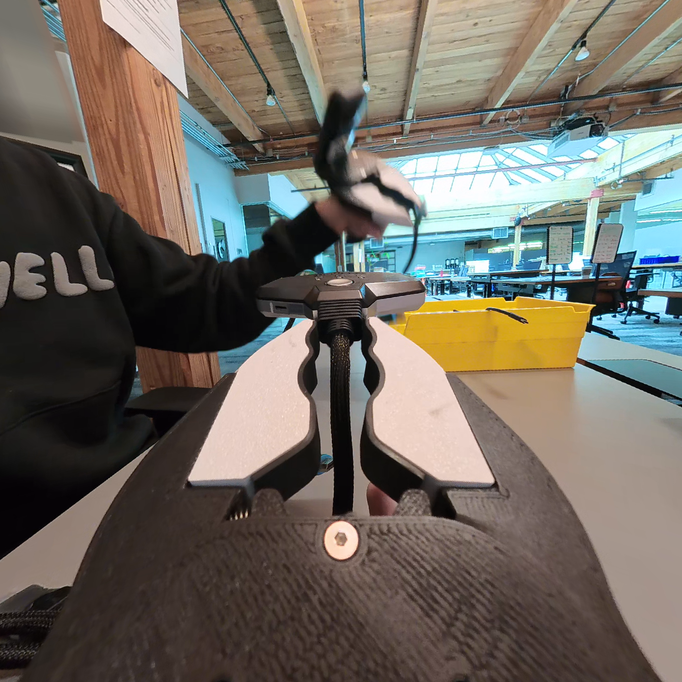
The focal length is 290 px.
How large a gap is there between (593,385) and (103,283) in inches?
25.91

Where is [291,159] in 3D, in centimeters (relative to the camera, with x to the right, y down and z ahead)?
(-86.3, -316.5, 498.5)

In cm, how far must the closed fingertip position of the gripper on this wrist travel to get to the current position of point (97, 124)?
102.3

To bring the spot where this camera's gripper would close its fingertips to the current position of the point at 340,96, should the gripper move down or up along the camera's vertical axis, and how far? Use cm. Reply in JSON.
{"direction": "up", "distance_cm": 25.4}

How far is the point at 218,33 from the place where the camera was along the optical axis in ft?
9.779

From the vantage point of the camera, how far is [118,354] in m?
0.369

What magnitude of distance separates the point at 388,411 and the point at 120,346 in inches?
16.69

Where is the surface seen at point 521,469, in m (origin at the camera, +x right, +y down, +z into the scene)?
(0.041, 0.029, 0.066)

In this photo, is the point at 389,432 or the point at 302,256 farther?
the point at 302,256

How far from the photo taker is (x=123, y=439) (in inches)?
14.76

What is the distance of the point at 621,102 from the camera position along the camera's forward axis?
4295 millimetres

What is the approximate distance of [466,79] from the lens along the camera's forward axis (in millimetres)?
3874

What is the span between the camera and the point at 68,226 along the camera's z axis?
0.322m

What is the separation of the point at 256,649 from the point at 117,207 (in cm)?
52.5

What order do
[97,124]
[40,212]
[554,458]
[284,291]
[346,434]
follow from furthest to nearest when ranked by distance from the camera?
[97,124] > [40,212] > [554,458] > [284,291] > [346,434]

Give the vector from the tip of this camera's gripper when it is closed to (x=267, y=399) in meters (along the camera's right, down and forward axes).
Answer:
(-0.022, 0.025, -0.061)

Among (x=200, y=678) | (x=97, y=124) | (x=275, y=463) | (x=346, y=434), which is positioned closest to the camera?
(x=200, y=678)

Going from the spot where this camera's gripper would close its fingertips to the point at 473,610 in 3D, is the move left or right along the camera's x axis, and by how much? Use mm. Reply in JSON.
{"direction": "right", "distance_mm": 19}

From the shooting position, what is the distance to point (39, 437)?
0.865ft

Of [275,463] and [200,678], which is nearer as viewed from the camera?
[200,678]

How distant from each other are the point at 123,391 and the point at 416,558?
0.455m

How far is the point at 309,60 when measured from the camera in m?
3.011

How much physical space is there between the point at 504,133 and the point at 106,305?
6150 mm

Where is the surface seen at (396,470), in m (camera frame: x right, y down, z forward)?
(0.013, 0.031, 0.068)

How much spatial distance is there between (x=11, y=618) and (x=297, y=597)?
0.194 meters

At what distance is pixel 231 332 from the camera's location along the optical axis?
0.492m

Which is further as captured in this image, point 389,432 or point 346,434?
point 346,434
